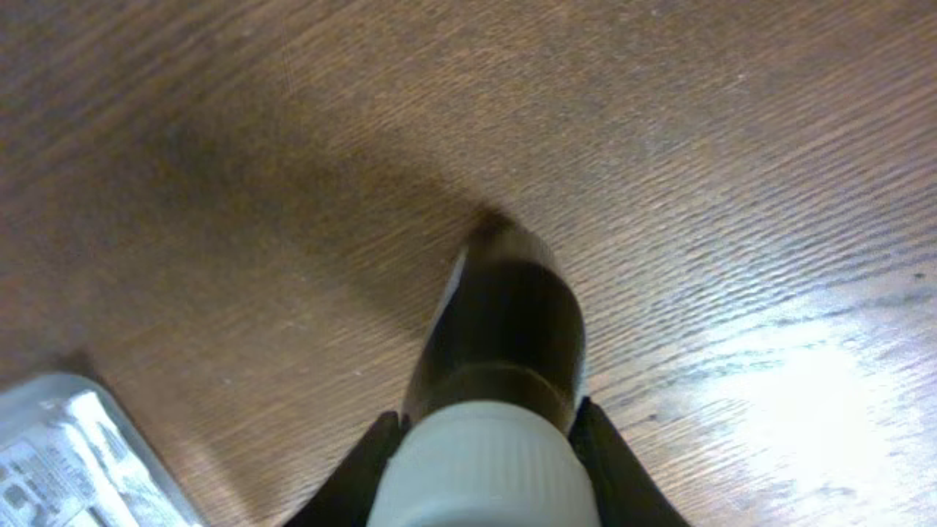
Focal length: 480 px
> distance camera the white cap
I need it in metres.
0.061 metres
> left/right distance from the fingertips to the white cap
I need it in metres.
right by 0.003 metres
